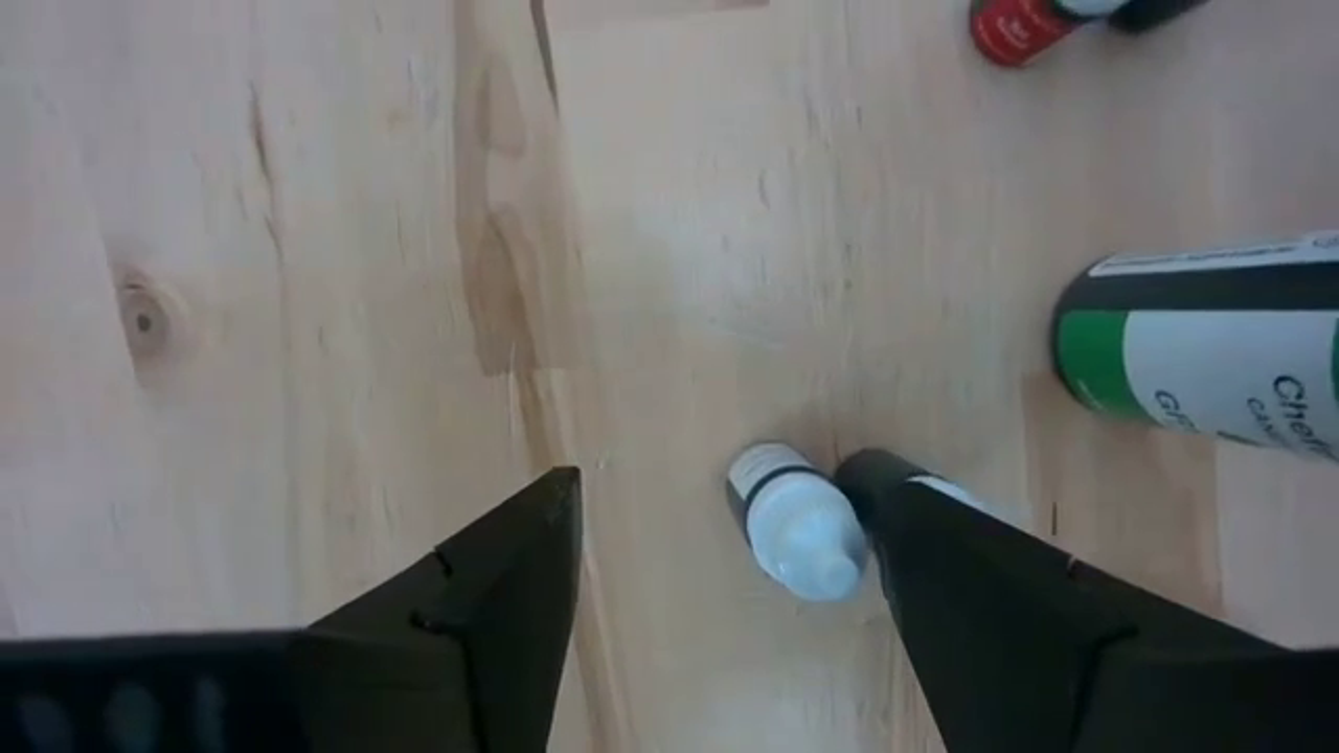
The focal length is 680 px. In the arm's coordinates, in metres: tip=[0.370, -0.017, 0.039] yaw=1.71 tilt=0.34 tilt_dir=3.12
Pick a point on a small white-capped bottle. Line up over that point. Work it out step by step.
Small white-capped bottle: at (791, 511)
Going straight down, the gripper lands at: (731, 492)
Gap right in the image: about 0.008 m
Gap up in the image: about 0.000 m
Image right, in the arm's axes = (cos(yaw), sin(yaw)) = (cos(1.71), sin(1.71)) = (-0.139, 0.990)
Image up, in the arm's axes = (-sin(yaw), cos(yaw)) = (-0.990, -0.139)
Move = gap right * image right + gap up * image up = 0.008 * (-0.139, 0.990) + 0.000 * (-0.990, -0.139) = (-0.001, 0.008) m
Target = tip + move = (0.370, -0.017) + (-0.001, 0.008) = (0.369, -0.009) m
Distance to move = sqrt((-0.001)^2 + 0.008^2) = 0.008 m
Lined up before the move (within 0.02 m)? 0.008 < 0.02, so yes
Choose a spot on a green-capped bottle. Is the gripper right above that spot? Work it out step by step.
Green-capped bottle: at (1193, 333)
Going straight down, the gripper lands at: (731, 492)
Gap right in the image: about 0.071 m
Gap up in the image: about 0.027 m
Image right, in the arm's axes = (cos(yaw), sin(yaw)) = (cos(1.71), sin(1.71)) = (-0.139, 0.990)
Image up, in the arm's axes = (-sin(yaw), cos(yaw)) = (-0.990, -0.139)
Move = gap right * image right + gap up * image up = 0.071 * (-0.139, 0.990) + 0.027 * (-0.990, -0.139) = (-0.037, 0.067) m
Target = tip + move = (0.370, -0.017) + (-0.037, 0.067) = (0.333, 0.050) m
Distance to move = sqrt((-0.037)^2 + 0.067^2) = 0.077 m
Lined up (within 0.02 m)? 0.077 >= 0.02, so no
